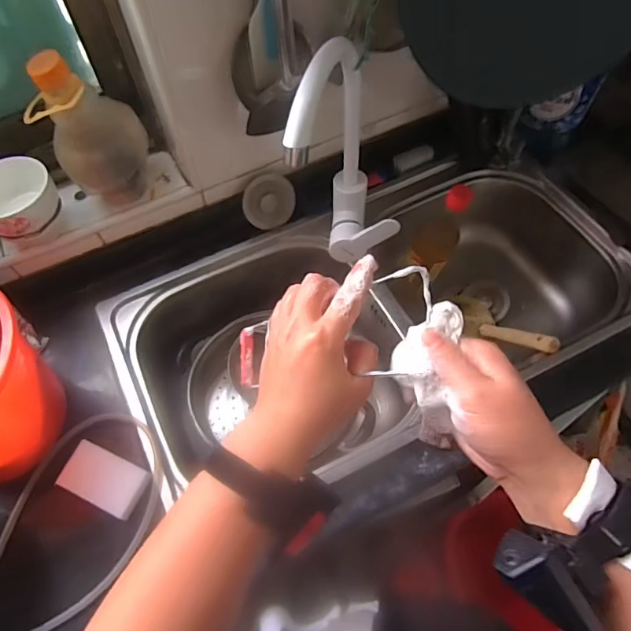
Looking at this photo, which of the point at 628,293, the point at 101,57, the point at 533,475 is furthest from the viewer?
the point at 628,293

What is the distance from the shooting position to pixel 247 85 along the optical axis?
0.578 metres

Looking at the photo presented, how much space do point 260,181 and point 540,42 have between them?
1.315 feet

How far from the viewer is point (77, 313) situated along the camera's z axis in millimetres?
752

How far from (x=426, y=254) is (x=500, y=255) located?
24.6 centimetres

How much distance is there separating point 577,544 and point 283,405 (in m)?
0.201

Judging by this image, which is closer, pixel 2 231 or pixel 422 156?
pixel 2 231

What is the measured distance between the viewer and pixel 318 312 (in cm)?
34.7

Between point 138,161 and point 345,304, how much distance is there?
0.441 m

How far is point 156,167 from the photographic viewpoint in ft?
2.363

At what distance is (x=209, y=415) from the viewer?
2.487 feet

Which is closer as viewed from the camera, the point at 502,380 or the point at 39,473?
the point at 502,380

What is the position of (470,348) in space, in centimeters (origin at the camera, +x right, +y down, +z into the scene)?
(10.4, 2.3, 31.6)

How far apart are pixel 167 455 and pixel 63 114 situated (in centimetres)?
44.1

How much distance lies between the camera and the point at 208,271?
74.6 cm

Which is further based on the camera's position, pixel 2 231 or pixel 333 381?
pixel 2 231

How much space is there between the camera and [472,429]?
0.293m

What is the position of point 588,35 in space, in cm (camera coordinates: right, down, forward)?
(30.8, -31.6, 56.2)

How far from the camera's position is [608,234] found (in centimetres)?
75.0

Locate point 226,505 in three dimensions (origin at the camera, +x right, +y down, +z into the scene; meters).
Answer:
(-0.061, 0.131, 0.307)

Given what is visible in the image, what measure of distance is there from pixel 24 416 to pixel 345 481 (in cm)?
40.3

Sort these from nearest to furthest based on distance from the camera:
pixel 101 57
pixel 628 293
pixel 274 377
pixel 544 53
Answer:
pixel 274 377
pixel 544 53
pixel 101 57
pixel 628 293

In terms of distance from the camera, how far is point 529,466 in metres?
0.287
